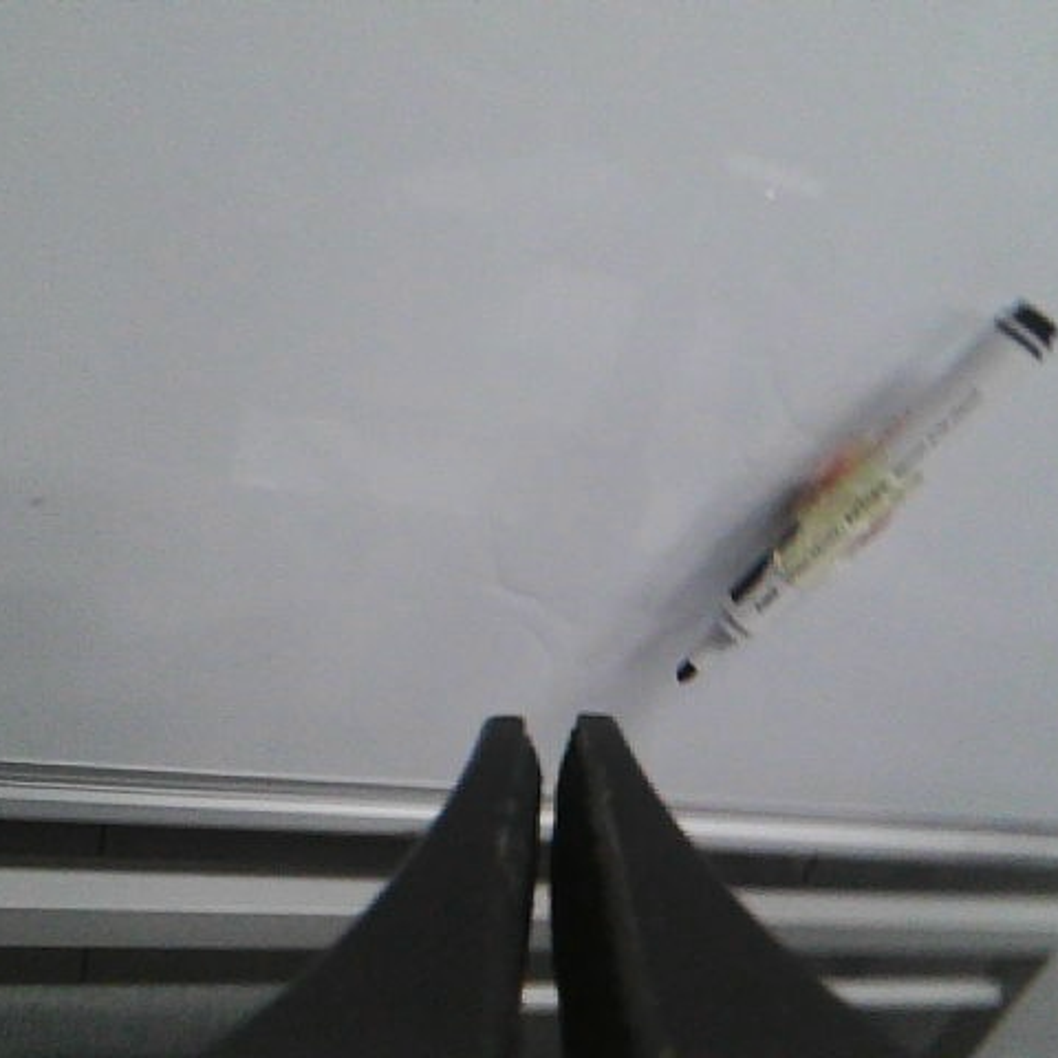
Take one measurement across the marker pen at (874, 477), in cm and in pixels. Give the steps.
Physical span ≈ 12.1 cm
Edges: (712, 627), (1047, 320)
Span in the image = √((1047 - 712)² + (627 - 320)²) = 454 px
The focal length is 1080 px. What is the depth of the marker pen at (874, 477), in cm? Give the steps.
Distance from the camera = focal length · physical span / span in the image = 1080 · 12.1 / 454 = 28.8 cm
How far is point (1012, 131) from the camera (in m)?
0.255
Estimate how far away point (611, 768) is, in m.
0.098
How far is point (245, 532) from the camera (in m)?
0.274
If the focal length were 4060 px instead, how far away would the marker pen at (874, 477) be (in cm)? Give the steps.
Distance from the camera = focal length · physical span / span in the image = 4060 · 12.1 / 454 = 108.2 cm
